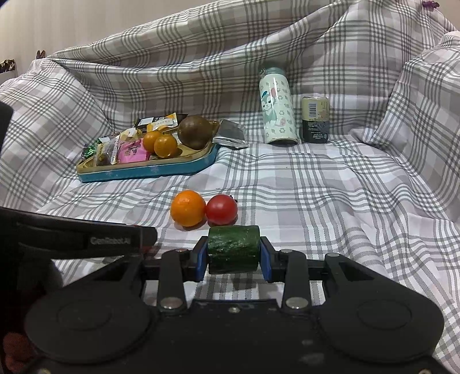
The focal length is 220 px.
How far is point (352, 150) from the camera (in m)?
0.362
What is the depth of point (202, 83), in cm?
45.4
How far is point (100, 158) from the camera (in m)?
0.347
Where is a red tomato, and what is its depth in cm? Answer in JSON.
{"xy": [221, 208], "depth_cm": 22.7}
